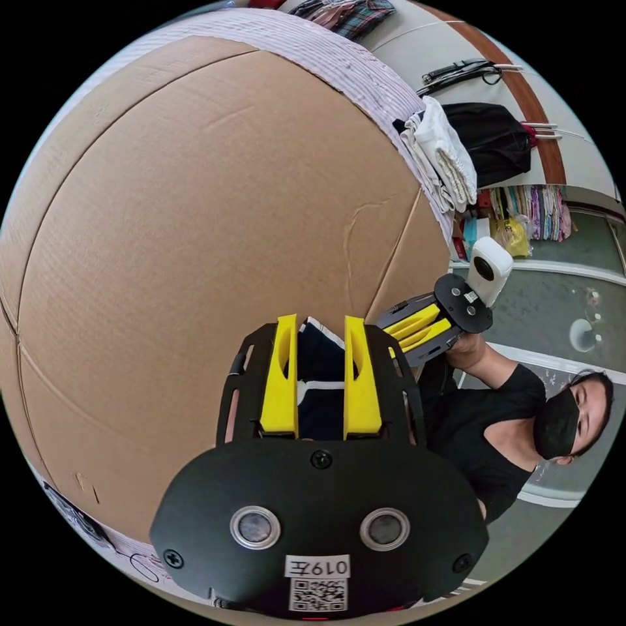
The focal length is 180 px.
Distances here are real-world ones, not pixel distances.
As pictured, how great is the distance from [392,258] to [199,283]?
408 millimetres

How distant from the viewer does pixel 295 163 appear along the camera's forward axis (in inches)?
10.28

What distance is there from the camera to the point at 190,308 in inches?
8.55

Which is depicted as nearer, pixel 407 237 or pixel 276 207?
pixel 276 207

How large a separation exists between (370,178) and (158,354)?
1.762 ft

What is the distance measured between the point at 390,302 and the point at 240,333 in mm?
338

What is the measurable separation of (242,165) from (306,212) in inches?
5.44

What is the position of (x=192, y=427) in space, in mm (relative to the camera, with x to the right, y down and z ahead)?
(-200, 177, 227)

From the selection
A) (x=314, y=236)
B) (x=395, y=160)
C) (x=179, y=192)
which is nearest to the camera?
(x=179, y=192)

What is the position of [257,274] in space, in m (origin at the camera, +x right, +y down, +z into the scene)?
(-0.086, -0.065, 0.260)

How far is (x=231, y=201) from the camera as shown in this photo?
0.22 metres

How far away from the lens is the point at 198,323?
226 millimetres

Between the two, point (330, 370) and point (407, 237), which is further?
point (407, 237)

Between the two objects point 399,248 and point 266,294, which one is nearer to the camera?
point 266,294

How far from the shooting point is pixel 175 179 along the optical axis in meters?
0.17

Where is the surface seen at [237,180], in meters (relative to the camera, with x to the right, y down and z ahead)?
(-0.121, -0.211, 0.221)

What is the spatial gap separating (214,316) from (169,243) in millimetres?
122

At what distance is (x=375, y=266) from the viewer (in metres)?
0.38

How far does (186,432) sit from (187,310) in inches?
7.98

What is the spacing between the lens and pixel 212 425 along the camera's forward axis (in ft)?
0.81

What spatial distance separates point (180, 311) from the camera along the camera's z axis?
211mm

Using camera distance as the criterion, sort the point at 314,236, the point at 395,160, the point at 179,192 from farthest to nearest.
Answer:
the point at 395,160 > the point at 314,236 > the point at 179,192

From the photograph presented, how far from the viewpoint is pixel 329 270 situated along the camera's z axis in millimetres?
322
